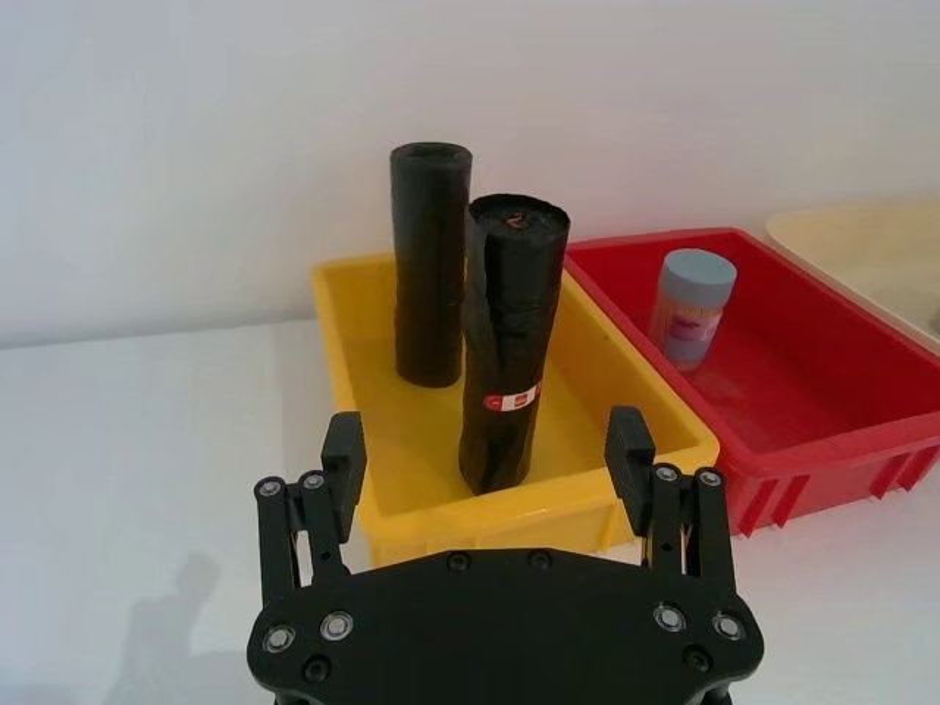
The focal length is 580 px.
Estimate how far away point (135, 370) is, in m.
0.419
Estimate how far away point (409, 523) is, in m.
0.231
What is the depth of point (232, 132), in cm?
39.1
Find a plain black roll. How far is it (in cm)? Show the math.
Position in the image: (428, 263)
Endpoints: (431, 143), (431, 387)
Size in pixels = 387 - 143 = 244 px
Actual size ≈ 16.5 cm
Depth = focal length × actual size / size in pixels = 580 × 16.5 / 244 = 39.2 cm
